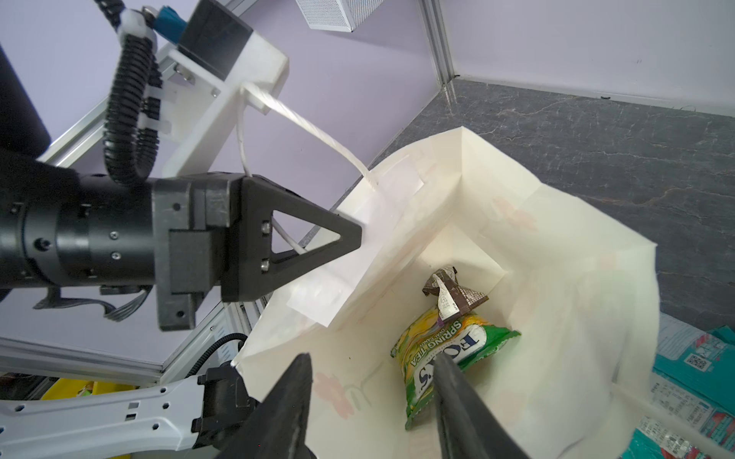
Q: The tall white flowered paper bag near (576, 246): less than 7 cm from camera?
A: nope
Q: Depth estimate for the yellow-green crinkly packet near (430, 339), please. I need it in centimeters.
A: around 29.7 cm
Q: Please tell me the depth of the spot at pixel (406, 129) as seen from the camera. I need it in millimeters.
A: around 669 mm
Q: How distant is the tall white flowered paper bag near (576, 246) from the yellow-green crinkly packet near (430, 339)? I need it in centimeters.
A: around 18.7 cm
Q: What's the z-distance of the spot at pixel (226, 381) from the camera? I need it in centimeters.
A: around 33.5 cm
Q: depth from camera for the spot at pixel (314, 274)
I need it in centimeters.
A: around 18.4 cm
